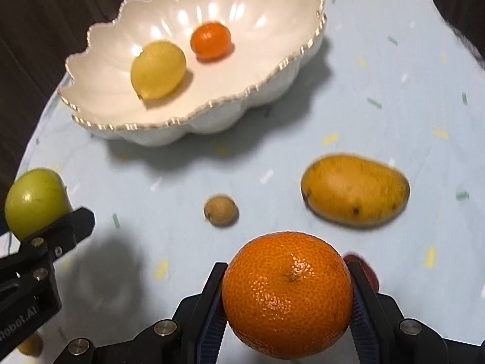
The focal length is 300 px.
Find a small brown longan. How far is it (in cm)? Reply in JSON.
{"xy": [221, 211], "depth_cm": 20.7}
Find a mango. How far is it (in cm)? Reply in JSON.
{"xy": [355, 189], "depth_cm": 18.9}
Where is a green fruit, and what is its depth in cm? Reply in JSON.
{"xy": [35, 202], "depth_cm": 12.2}
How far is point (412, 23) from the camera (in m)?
0.32
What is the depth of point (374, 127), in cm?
24.9
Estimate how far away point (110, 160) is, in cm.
25.9
